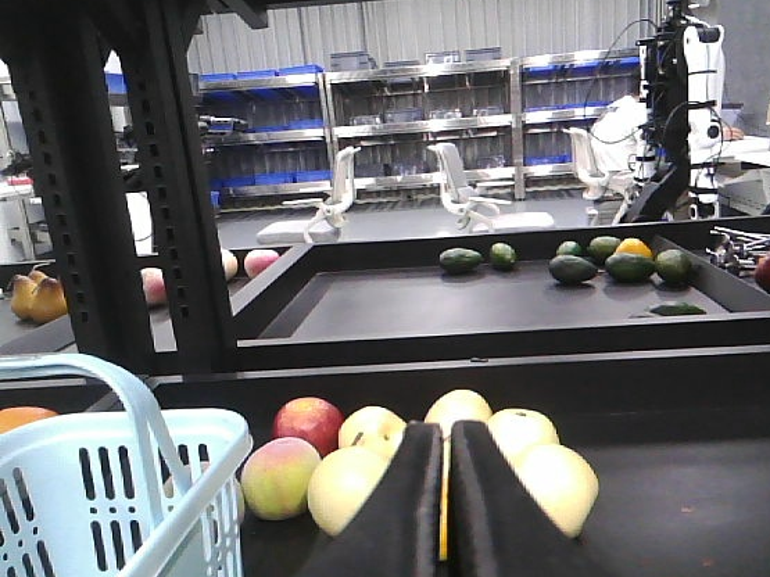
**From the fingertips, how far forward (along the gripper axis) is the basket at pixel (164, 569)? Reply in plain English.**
The gripper's remaining advance to be level with the basket at pixel (164, 569) is 21.9 centimetres.

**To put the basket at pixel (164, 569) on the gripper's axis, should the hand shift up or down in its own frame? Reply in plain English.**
In the gripper's own frame, pointing straight at the basket at pixel (164, 569) requires the gripper to move down.

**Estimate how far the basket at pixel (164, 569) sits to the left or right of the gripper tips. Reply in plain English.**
Seen from the wrist camera, the basket at pixel (164, 569) is offset from the fingertips by 16.0 centimetres to the left.

